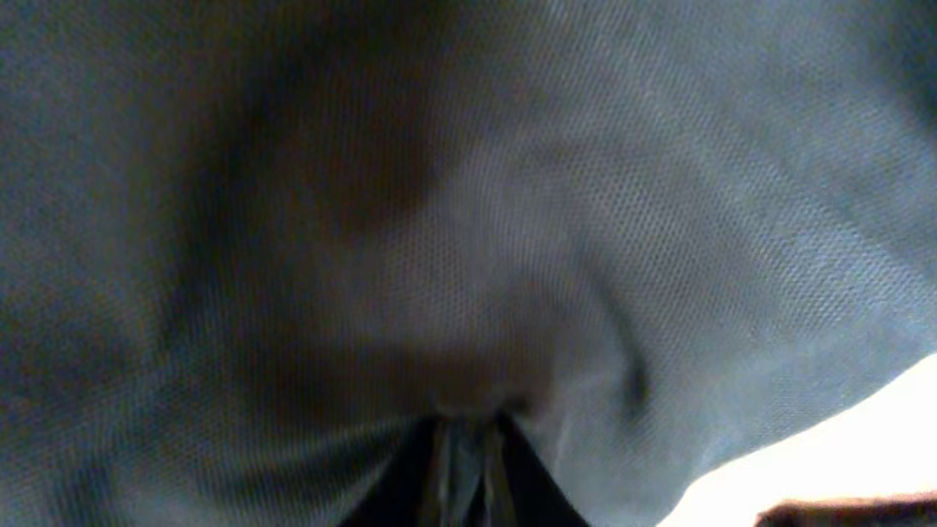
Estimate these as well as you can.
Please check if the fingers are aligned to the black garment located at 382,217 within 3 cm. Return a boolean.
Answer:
false
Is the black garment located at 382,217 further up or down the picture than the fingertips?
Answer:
up
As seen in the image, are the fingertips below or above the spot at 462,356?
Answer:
below
